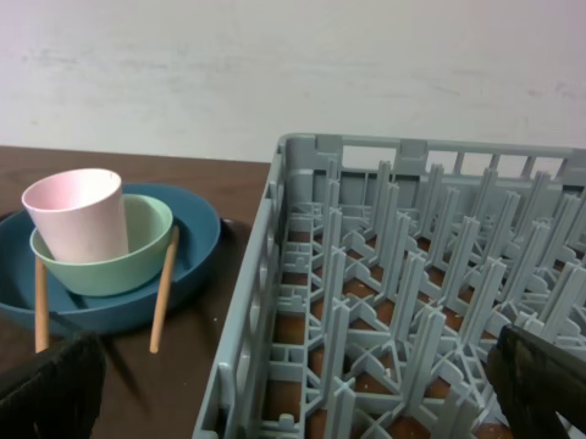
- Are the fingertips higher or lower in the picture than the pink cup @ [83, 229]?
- Lower.
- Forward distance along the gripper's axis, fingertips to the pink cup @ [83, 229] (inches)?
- 8.0 inches.
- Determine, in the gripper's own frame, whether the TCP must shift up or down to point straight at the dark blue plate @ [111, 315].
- Down.
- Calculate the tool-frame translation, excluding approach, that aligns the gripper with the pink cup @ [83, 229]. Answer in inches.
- 6.4 inches to the left and 2.6 inches down.
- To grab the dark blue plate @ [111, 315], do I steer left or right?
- Left.
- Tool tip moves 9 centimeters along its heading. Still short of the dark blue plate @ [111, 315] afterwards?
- Yes.
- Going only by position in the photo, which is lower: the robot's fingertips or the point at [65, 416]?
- The point at [65, 416].
